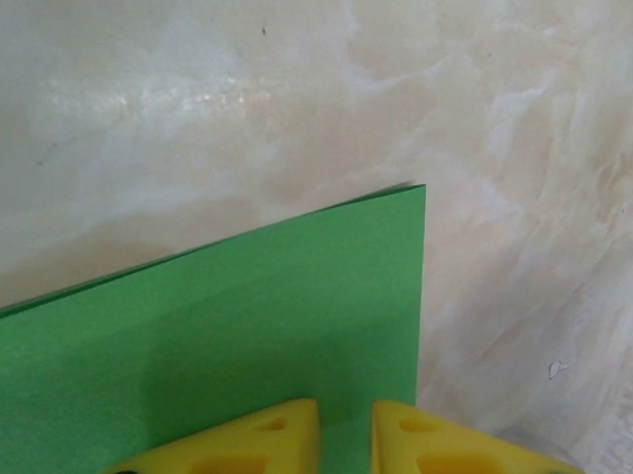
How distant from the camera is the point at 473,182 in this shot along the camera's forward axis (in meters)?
0.104

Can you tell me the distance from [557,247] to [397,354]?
6.9 cm

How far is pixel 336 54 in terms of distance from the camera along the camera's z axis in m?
0.073

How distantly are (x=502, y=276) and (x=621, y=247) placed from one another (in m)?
0.081

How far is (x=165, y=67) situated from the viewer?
0.194 feet

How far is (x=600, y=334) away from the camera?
0.615 feet

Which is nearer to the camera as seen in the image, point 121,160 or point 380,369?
point 121,160

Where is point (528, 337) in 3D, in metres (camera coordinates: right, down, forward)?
(0.064, 0.030, 0.145)

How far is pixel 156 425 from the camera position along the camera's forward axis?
0.071 m

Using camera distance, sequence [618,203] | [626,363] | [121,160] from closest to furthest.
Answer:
[121,160]
[618,203]
[626,363]

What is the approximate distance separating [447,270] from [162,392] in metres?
0.064

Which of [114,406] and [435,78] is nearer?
[114,406]

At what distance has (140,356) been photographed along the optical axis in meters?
0.067

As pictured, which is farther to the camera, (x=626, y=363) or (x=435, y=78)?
(x=626, y=363)

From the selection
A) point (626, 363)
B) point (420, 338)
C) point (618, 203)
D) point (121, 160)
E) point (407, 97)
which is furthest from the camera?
point (626, 363)

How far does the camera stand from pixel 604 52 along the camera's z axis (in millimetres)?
125

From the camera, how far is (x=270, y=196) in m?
0.073

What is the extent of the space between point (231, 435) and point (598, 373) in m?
0.183

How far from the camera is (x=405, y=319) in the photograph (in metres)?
0.100

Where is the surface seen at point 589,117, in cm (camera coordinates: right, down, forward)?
(7.4, -3.2, 13.0)

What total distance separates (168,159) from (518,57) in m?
0.078

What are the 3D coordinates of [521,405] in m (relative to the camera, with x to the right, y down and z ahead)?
(0.066, 0.055, 0.157)
